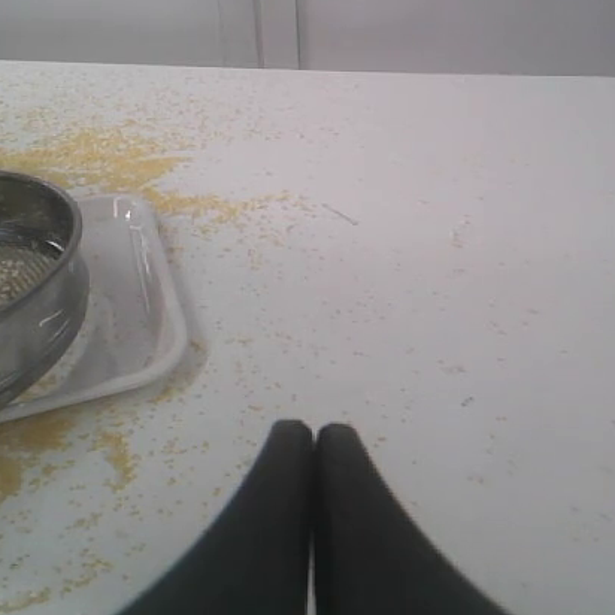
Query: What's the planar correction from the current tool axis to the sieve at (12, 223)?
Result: Left by 17.8 centimetres; down by 5.3 centimetres.
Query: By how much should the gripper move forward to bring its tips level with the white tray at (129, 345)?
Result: 25.3 centimetres.
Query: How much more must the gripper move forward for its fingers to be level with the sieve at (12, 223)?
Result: 33.2 centimetres.
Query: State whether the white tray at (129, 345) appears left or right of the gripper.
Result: Left.
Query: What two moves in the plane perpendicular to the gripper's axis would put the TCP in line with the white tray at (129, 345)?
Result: Left by 9.5 centimetres; down by 9.7 centimetres.
